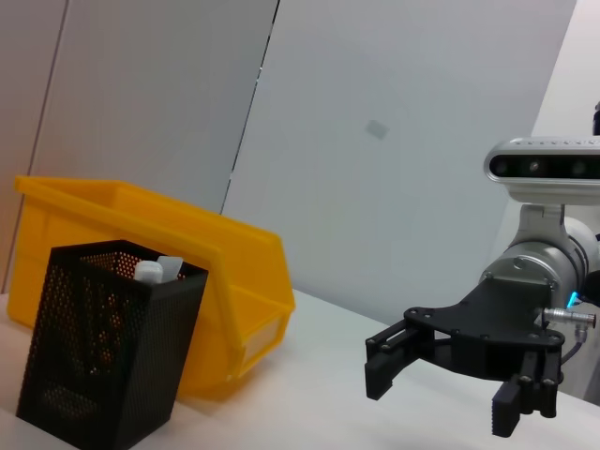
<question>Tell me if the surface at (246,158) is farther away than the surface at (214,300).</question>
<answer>yep</answer>
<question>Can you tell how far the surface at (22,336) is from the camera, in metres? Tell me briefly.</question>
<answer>It's about 0.461 metres away.</answer>
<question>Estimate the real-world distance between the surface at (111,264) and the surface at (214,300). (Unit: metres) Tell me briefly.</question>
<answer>That's roughly 0.075 metres.</answer>
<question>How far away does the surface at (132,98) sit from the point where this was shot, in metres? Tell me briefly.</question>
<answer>Roughly 0.613 metres from the viewpoint.</answer>
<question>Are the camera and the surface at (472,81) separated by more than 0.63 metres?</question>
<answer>yep</answer>
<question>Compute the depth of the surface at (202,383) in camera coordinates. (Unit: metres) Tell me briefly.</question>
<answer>The camera is 0.428 metres from the surface at (202,383).</answer>
